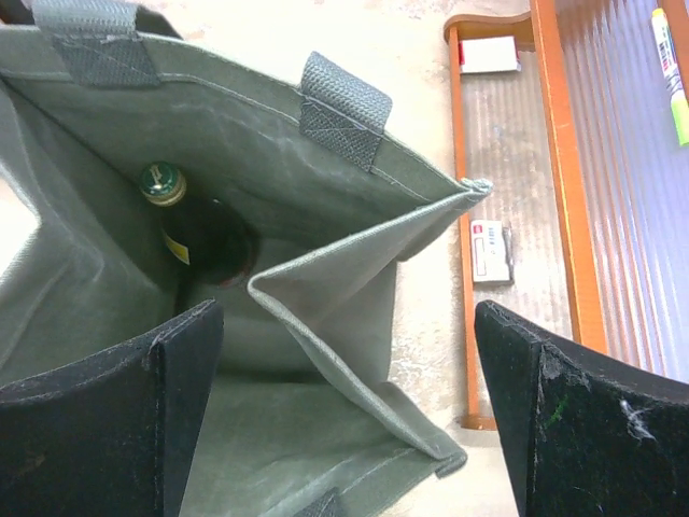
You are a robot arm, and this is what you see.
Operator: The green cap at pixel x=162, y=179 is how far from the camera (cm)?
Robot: I'd estimate 27.8 cm.
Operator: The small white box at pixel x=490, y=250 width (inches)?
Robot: That'd be about 1.7 in.
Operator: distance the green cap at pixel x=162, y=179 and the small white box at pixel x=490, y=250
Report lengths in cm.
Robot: About 32.7 cm, straight-line.
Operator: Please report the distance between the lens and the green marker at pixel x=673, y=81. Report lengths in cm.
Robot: I'd say 35.7 cm.
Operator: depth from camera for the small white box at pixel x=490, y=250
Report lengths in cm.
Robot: Close to 45.2 cm.
